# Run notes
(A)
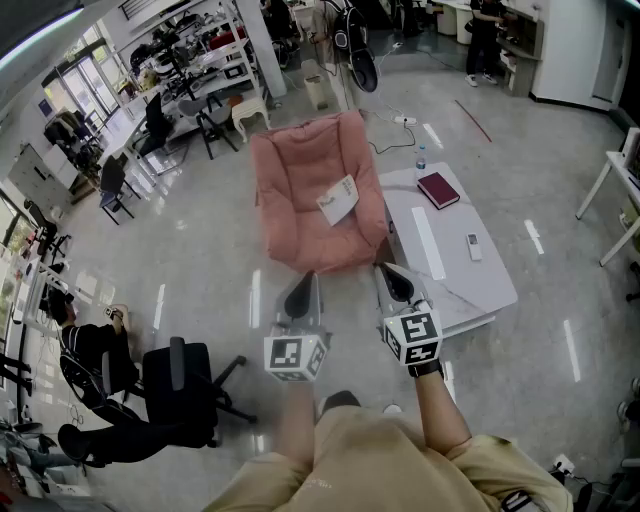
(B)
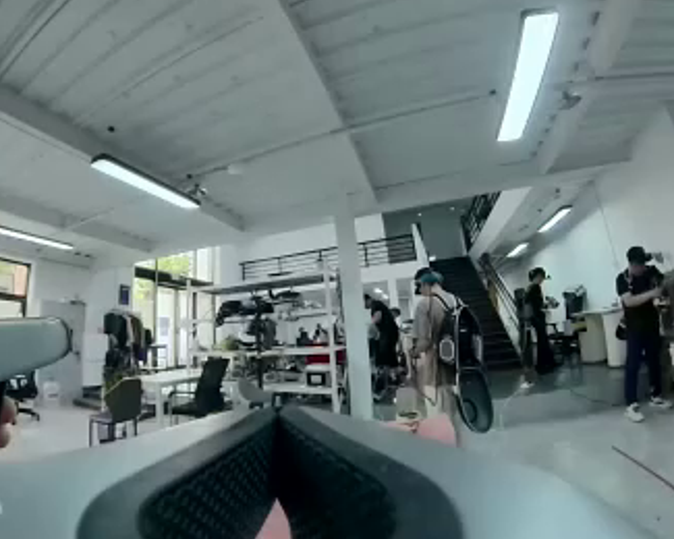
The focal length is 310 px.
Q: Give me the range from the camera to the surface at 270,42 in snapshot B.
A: 1.53 m.
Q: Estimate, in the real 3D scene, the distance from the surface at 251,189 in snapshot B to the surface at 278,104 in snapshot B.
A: 1.38 m.
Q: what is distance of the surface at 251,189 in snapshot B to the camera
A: 3.32 m.
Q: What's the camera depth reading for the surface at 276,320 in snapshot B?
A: 3.29 m.
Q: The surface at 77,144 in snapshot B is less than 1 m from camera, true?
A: No.
